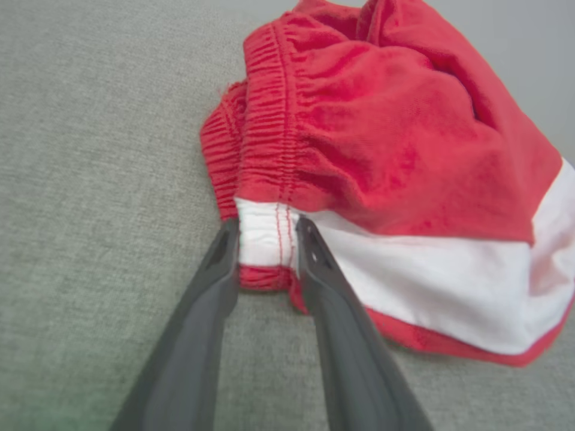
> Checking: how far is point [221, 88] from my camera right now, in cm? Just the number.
16.7
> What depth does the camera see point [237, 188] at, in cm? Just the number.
10.3
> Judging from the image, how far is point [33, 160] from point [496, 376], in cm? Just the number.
19.8
